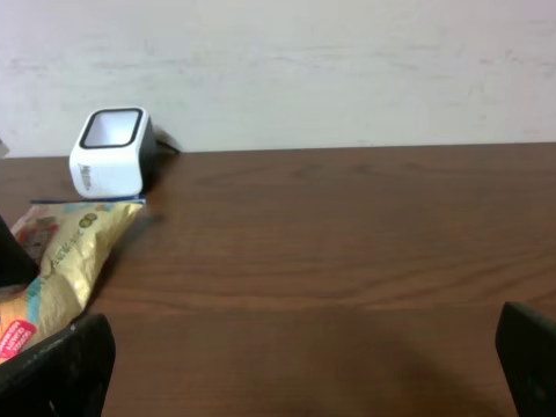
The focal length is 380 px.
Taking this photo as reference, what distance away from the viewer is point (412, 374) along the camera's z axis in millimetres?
258

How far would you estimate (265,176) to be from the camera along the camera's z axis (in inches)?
21.09

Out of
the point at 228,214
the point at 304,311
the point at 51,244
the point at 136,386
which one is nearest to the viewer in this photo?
the point at 136,386

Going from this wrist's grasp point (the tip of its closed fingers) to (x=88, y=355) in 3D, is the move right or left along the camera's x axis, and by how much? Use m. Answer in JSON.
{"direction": "left", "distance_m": 0.047}

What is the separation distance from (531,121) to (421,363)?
0.493 metres

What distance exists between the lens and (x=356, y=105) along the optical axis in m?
0.573

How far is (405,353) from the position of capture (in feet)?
0.896

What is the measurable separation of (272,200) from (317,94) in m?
0.199

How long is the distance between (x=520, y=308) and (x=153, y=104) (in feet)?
1.941

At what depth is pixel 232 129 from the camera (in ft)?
1.979

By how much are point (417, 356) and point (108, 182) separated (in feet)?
1.356

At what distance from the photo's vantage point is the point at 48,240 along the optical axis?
1.130 ft

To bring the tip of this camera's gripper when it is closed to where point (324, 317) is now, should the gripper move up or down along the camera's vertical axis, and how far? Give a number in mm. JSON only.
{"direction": "down", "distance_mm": 56}

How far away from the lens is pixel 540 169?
504 mm

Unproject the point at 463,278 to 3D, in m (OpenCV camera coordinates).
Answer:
(0.171, 0.064, 0.335)

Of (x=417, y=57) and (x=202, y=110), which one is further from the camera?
(x=202, y=110)

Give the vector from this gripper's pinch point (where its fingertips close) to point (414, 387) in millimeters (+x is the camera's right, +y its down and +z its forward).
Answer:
(88, 87, 155)

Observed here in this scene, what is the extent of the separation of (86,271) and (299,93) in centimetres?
38.2

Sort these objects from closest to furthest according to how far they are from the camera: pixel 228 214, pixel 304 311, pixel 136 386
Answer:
pixel 136 386 → pixel 304 311 → pixel 228 214

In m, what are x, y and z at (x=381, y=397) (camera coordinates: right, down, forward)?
(0.069, 0.126, 0.246)

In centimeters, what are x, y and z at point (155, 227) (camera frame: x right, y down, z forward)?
(-14.0, 2.2, 44.1)

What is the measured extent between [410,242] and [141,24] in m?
0.464

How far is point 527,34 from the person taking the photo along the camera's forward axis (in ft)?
1.669

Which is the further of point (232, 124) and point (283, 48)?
point (232, 124)

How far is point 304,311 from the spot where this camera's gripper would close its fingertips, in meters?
0.228

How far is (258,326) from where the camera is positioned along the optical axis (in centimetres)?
30.6

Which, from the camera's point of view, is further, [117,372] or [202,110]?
[202,110]
